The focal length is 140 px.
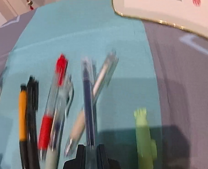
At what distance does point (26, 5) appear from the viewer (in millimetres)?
521

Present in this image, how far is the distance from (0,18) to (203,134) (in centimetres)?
80.6

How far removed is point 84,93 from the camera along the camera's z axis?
0.150 meters

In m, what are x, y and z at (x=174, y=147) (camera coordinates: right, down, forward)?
(0.069, 0.055, 0.111)

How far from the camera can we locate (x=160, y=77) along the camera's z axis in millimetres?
153

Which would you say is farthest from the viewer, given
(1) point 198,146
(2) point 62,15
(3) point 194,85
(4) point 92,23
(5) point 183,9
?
(2) point 62,15

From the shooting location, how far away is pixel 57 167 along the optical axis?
0.117 metres

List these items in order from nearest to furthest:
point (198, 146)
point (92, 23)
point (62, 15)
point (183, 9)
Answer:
1. point (198, 146)
2. point (183, 9)
3. point (92, 23)
4. point (62, 15)

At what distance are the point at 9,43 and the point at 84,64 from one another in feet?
0.736

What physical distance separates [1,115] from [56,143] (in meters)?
0.112

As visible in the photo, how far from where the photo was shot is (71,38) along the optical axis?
21.5cm

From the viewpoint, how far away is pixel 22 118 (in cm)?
14.5

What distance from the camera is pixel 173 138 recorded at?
0.116 m

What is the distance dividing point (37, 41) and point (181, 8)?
0.826 ft

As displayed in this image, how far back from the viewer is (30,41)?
24.3cm

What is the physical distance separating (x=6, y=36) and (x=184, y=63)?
1.294ft

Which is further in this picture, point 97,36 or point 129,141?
point 97,36

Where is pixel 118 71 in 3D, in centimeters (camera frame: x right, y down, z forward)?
(1.7, -1.5, 16.5)

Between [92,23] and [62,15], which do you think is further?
[62,15]

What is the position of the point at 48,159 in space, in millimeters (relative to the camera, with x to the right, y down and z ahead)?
(-55, 73, 118)

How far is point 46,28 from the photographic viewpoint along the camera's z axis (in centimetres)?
25.3

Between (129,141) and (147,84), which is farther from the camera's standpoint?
(147,84)

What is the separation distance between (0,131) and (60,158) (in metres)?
0.107
